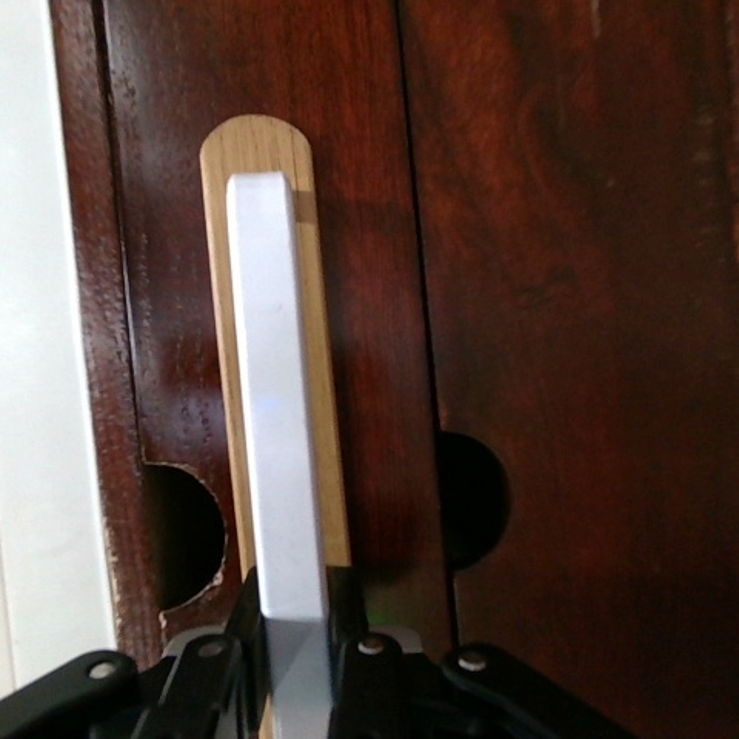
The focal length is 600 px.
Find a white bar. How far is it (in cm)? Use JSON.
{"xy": [257, 199], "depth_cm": 13.3}
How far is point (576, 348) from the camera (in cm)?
16.5
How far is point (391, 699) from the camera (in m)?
0.09
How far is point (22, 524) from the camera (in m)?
0.16
